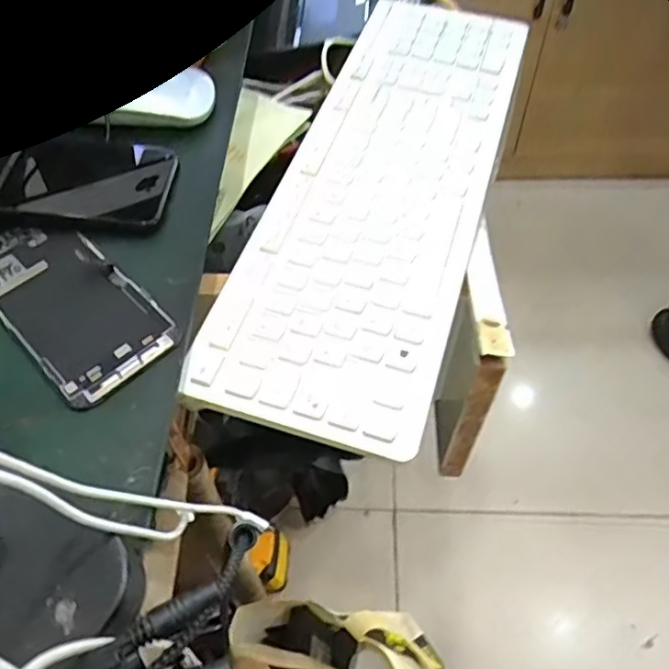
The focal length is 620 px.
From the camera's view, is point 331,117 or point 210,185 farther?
point 331,117

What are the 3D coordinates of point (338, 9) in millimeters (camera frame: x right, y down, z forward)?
(4, -325, 615)

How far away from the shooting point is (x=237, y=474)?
73.7 cm

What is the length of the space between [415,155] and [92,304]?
0.792 feet

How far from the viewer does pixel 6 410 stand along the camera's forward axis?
1.012ft

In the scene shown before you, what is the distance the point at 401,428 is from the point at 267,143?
290 millimetres

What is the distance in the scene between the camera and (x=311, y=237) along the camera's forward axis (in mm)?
392

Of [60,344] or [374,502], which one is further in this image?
[374,502]

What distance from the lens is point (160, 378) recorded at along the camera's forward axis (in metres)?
0.316

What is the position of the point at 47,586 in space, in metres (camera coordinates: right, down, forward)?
(-0.110, 0.097, 0.237)

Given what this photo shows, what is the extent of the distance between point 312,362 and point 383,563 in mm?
820

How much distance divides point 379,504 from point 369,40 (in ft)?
2.559

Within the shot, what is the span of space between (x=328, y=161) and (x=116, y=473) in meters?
0.255

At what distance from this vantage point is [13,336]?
0.338m

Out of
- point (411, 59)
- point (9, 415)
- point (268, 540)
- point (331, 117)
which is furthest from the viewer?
point (268, 540)

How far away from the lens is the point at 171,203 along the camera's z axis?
0.392 meters

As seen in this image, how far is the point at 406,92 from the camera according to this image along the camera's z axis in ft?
1.593

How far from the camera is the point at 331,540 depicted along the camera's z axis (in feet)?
3.412

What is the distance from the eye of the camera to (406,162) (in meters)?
0.436

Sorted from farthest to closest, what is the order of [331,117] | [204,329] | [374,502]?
[374,502] → [331,117] → [204,329]

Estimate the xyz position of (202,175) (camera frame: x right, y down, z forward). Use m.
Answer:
(-0.088, -0.105, 0.407)

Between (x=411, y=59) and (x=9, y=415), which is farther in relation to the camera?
(x=411, y=59)

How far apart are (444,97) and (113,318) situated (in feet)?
1.012
